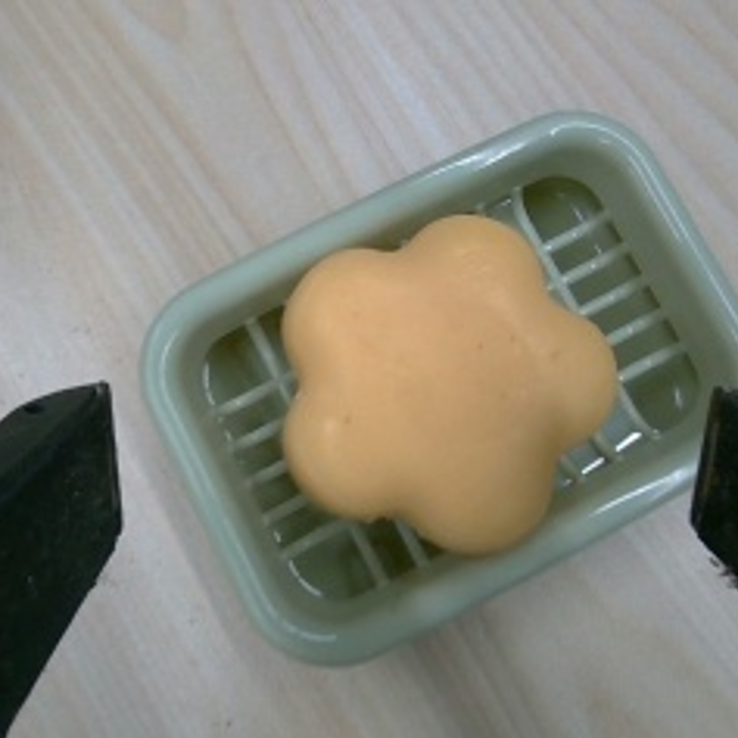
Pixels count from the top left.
### Guess the length of the pale green dish. Tell me briefly.
close to 12.3 cm

### Do you know how wide the pale green dish is? Tell me briefly.
Close to 8.6 cm.

### Find the distance between the pale green dish and the camera. Tell me briefly.
Maybe 14.4 cm.

